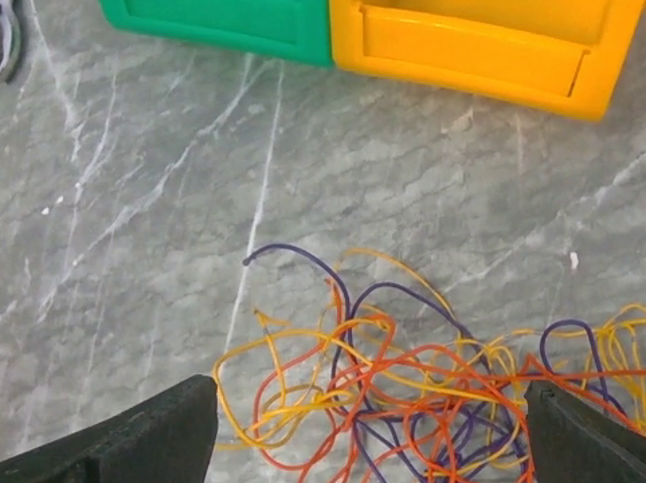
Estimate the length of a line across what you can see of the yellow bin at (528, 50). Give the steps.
Physical size ≈ 12.0 cm
Opposite edges: (333, 58), (623, 58)
Apparent size = 623 - 333 = 290 px
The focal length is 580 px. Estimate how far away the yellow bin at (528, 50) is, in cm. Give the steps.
Distance = focal length * physical size / apparent size = 580 * 12.0 / 290 = 24.0 cm
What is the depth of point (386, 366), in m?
0.27
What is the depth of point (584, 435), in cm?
10.2
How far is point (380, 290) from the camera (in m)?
0.28
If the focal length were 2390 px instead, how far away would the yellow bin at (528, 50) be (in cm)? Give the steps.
Distance = focal length * physical size / apparent size = 2390 * 12.0 / 290 = 98.9 cm
